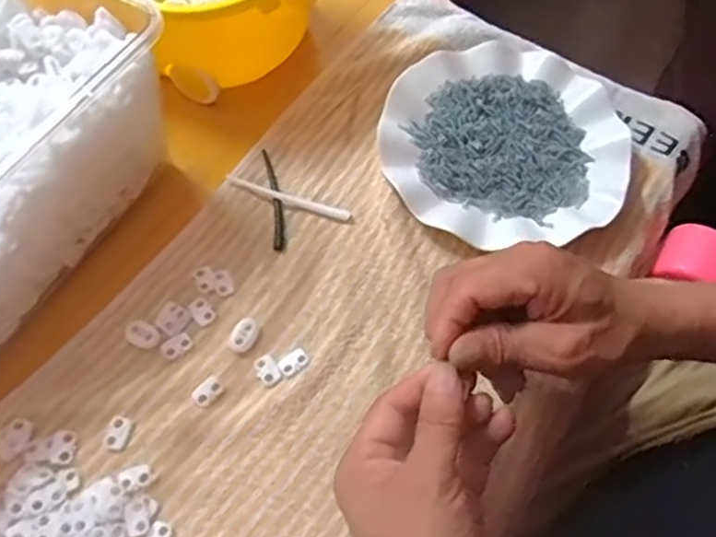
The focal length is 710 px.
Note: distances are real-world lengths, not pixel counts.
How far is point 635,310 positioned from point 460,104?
23.5cm

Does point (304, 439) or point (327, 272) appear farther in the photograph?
point (327, 272)

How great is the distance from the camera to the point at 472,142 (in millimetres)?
529

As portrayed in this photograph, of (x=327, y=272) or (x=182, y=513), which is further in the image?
(x=327, y=272)

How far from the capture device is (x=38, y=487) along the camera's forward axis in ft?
1.401

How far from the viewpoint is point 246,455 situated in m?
0.436

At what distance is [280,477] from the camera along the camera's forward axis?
0.431 meters

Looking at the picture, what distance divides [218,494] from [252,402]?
0.053 m

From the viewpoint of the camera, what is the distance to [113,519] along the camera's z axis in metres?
0.419

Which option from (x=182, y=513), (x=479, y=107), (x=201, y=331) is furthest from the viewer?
(x=479, y=107)

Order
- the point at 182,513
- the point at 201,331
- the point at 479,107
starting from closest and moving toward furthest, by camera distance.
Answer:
1. the point at 182,513
2. the point at 201,331
3. the point at 479,107

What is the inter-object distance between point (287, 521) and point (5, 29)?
34.8 centimetres

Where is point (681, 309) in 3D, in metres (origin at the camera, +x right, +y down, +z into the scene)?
(0.181, 0.023, 0.383)

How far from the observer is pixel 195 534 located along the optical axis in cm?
41.9

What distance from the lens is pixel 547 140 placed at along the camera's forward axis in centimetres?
52.8

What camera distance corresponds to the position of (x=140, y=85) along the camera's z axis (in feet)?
1.440

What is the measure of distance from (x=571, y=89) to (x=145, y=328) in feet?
1.186

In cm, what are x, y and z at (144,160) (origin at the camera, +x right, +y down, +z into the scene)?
(-14.4, -7.5, 49.1)

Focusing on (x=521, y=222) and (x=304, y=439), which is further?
(x=521, y=222)

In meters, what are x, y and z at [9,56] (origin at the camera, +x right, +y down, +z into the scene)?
(-0.220, -0.136, 0.460)

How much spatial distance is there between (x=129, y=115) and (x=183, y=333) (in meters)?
0.141

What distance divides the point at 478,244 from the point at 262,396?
6.94 inches

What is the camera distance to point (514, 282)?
1.198 ft
